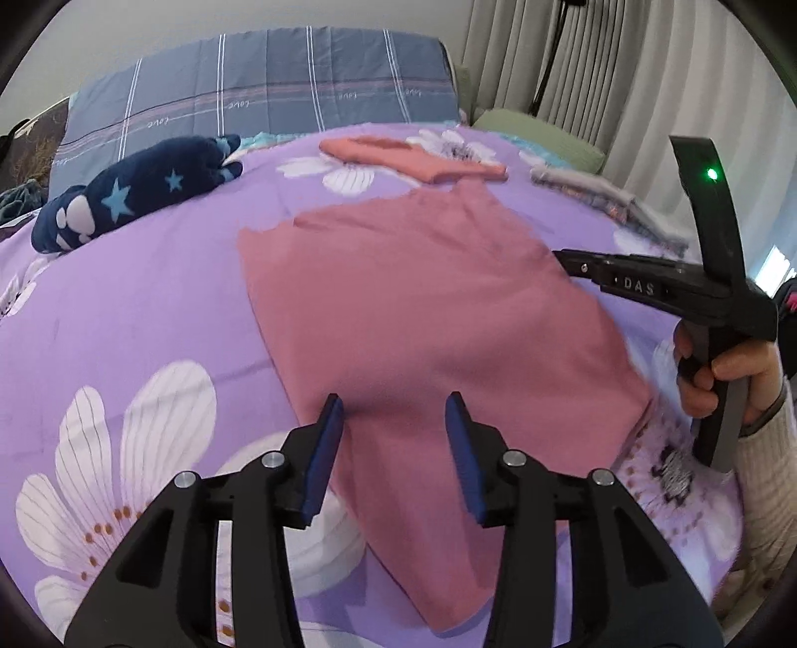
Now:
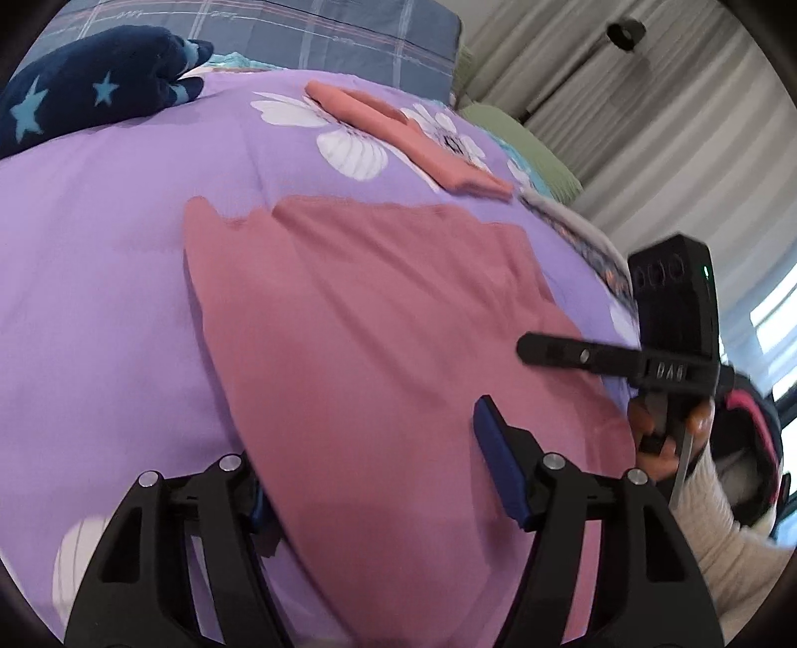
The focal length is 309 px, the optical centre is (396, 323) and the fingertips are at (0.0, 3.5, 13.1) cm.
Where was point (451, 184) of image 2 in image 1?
[428, 177]
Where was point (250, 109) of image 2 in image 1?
[277, 172]
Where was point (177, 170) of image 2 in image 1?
[236, 215]
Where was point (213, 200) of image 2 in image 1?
[255, 226]
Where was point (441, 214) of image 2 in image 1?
[410, 196]
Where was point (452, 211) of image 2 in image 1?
[420, 192]
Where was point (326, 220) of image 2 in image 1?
[328, 217]
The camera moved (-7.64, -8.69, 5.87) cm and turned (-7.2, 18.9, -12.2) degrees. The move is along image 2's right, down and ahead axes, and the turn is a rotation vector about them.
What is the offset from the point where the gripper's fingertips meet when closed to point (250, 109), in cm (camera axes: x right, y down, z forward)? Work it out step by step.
Same point in image 1: (277, 172)
Lens distortion: too large to triangulate
Estimated depth ≈ 18.7 cm
Right of the camera ≈ -12.0 cm
Down from the camera ≈ -17.7 cm
Offset = (right, down, depth) − fingertips = (-12.0, -17.7, 18.7) − (0.0, 3.5, 13.1) = (-12.0, -21.2, 5.6) cm
Between the fingers? no
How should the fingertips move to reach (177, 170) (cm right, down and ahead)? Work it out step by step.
Same point in image 1: (236, 215)
Lens distortion: large, but it has little effect on this depth
With the camera's turn undone = (236, 215) rotated by (7.2, -18.9, 12.2) degrees = (99, 74)
Shift in y = 74 − 170 = -96 px
Pixels from centre = 74 − 323 = -249 px
Depth = (focal length × move down − pixels from centre × move ahead) ÷ shift = (309 × (-8.69) − (-249) × 5.87) ÷ (-96) = (-2685.21 − (-1461.63)) ÷ (-96) = -1223.58 ÷ (-96) = 12.7 cm
Right of the camera ≈ -12.6 cm
Down from the camera ≈ -8.8 cm
Offset = (right, down, depth) − fingertips = (-12.6, -8.8, 12.7) − (0.0, 3.5, 13.1) = (-12.6, -12.3, -0.4) cm
Between the fingers? no
